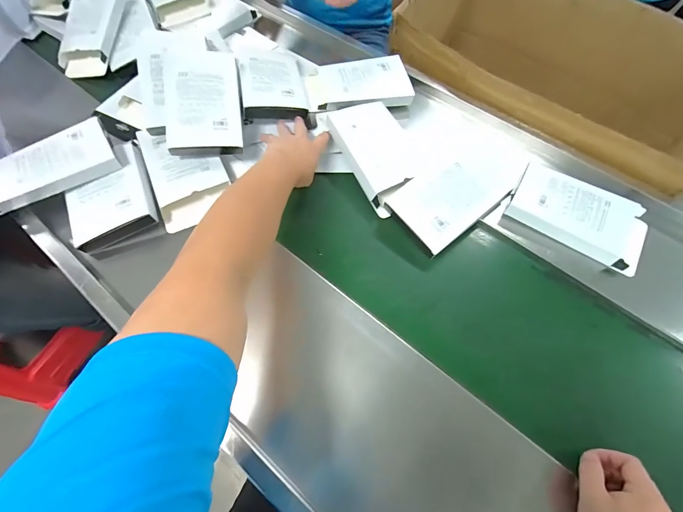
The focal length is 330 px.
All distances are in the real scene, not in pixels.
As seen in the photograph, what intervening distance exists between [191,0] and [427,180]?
73.2 cm

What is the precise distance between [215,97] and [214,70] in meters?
0.057

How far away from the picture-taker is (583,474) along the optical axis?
38.0 centimetres

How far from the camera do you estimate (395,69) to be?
0.685 m

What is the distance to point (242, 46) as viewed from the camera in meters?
0.734

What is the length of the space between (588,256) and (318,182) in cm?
46.1

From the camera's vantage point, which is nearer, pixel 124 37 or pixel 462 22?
pixel 124 37

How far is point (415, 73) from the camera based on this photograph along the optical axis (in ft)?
2.421

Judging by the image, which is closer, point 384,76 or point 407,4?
point 384,76

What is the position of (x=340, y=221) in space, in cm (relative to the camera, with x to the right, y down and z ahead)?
(-0.2, -5.9, 56.9)

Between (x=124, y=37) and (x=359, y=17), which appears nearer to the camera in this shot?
(x=124, y=37)

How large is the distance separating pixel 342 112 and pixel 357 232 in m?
0.237

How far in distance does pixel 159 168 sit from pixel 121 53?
0.379 m

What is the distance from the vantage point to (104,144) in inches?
21.77

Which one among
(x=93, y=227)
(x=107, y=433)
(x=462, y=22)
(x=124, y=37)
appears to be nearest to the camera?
(x=107, y=433)

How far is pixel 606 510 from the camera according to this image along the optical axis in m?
0.347

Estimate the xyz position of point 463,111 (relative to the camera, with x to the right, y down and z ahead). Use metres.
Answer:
(0.260, -0.309, 0.708)

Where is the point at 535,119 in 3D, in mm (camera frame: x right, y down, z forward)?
(376, -265, 644)

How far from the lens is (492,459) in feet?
1.387

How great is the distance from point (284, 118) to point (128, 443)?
1.865 ft

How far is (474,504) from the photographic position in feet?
1.375

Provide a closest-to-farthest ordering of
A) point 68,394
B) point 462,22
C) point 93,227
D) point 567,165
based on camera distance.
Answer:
point 68,394 < point 93,227 < point 567,165 < point 462,22

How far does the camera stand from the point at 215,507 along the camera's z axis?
1.727 ft
